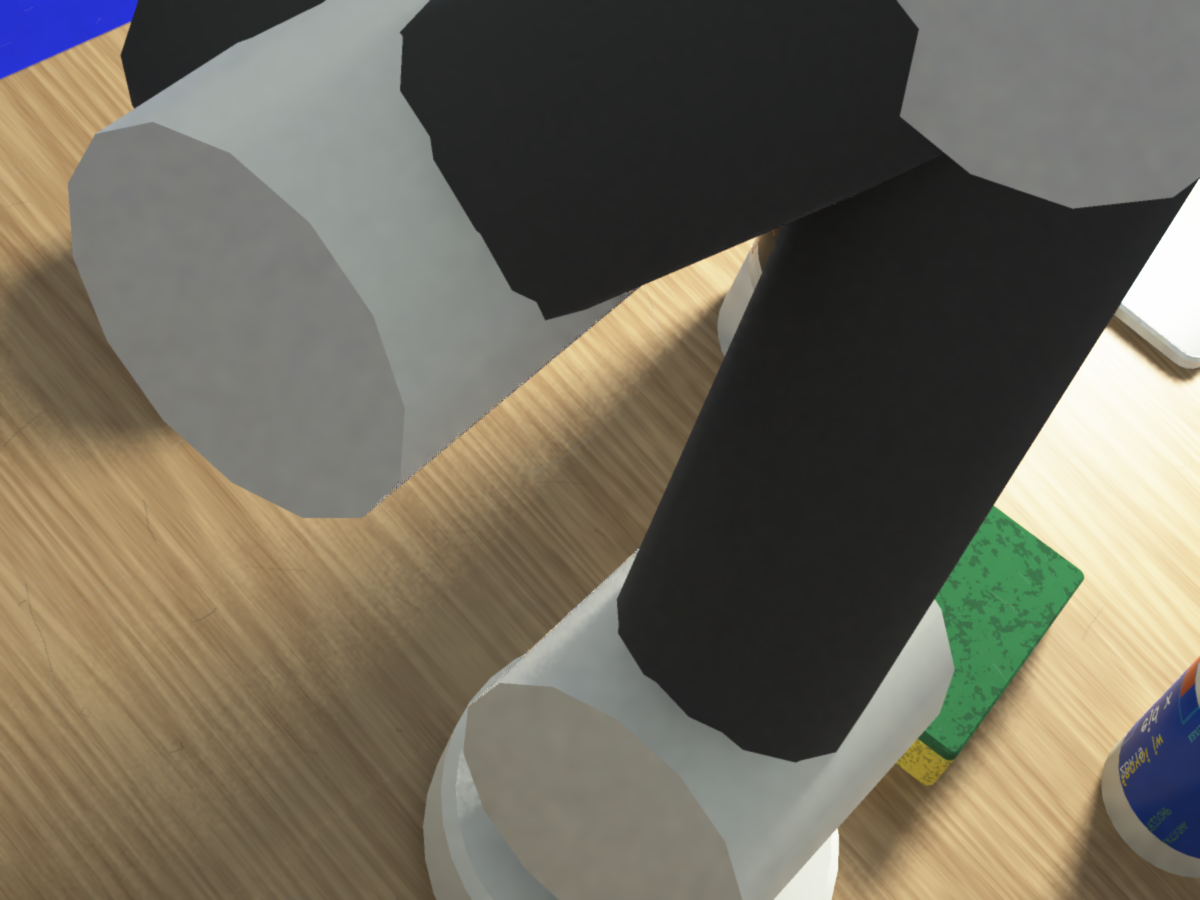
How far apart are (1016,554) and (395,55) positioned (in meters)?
0.451

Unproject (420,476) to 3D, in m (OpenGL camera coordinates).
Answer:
(-0.066, -0.010, -0.919)

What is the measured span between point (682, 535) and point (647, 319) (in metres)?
0.323

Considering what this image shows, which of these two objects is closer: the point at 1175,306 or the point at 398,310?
the point at 398,310

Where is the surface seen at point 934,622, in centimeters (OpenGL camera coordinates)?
(10.2, -5.2, -76.5)

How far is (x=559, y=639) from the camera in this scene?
0.739 meters

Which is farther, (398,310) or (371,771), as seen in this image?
(371,771)

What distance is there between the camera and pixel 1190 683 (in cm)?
87.0

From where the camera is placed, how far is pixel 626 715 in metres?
0.703

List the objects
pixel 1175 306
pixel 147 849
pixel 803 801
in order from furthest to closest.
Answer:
pixel 1175 306 → pixel 147 849 → pixel 803 801

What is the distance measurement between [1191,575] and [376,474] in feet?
1.699

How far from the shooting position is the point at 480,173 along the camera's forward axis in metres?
0.542

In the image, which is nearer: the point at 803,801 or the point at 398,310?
the point at 398,310

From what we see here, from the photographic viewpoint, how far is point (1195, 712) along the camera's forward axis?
86.3 cm

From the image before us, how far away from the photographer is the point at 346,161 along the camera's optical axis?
535 mm

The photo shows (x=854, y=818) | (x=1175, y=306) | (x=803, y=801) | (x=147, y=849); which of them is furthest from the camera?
(x=1175, y=306)

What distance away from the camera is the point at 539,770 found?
0.744 m

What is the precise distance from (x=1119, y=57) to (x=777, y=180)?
8.6cm

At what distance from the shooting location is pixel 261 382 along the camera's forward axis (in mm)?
571

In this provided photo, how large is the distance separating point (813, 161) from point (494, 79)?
0.071 metres

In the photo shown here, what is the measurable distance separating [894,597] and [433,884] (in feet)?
0.787

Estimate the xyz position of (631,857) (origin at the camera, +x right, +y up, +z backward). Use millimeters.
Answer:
(9, -120, -738)

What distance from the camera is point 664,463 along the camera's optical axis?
0.953 metres
